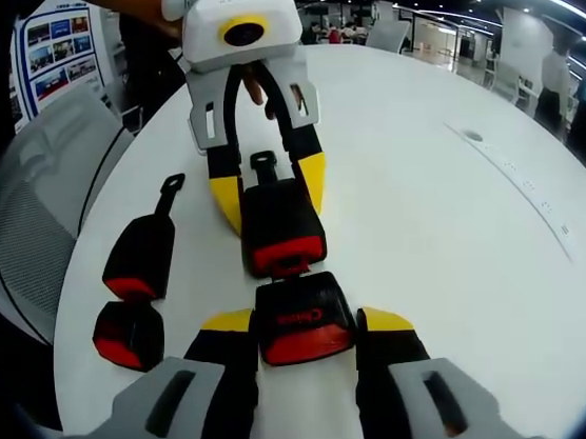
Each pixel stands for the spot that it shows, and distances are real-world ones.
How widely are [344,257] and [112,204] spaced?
11.74 inches

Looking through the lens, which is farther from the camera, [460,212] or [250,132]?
[250,132]

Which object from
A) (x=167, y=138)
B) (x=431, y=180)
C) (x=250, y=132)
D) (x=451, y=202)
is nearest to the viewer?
(x=451, y=202)

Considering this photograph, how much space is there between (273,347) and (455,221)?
17.8cm

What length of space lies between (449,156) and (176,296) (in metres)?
0.33

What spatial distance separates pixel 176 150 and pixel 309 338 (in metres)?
0.32

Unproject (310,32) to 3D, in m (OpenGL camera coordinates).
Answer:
(0.406, 4.724, -4.143)

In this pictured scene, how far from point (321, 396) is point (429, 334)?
0.07 meters

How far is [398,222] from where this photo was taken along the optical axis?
0.553 ft

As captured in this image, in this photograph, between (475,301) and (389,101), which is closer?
(475,301)

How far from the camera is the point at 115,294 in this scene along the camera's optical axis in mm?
122

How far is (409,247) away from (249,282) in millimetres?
120

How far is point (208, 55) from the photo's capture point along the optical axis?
0.10 metres

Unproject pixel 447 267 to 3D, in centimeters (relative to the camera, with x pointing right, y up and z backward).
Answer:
(11.5, -3.7, -13.5)

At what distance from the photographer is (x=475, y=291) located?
0.12 m

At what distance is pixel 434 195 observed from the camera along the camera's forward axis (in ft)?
0.61

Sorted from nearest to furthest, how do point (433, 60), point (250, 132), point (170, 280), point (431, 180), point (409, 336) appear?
point (409, 336) → point (170, 280) → point (431, 180) → point (250, 132) → point (433, 60)

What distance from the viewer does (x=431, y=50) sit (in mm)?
3614

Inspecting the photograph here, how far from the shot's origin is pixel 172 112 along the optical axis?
47.0cm

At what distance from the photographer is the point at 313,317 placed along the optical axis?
10.4 centimetres

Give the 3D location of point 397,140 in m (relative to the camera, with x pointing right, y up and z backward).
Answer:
(0.137, 0.103, -0.257)

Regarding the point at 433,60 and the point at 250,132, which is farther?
the point at 433,60

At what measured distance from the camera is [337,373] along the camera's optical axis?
0.10m
